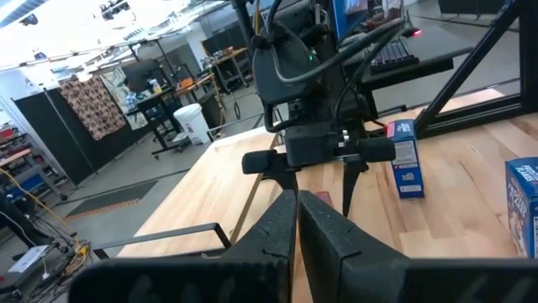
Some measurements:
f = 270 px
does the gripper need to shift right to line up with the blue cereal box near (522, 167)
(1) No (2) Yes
(2) Yes
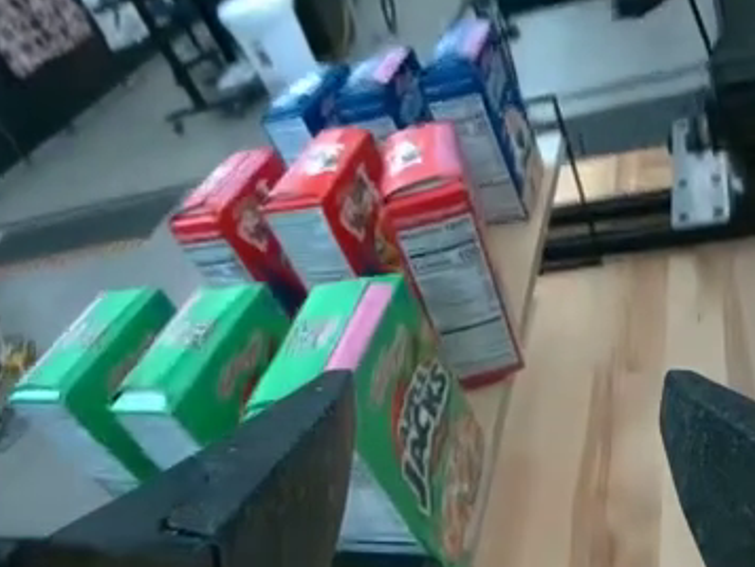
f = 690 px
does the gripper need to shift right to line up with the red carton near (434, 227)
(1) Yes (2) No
(2) No
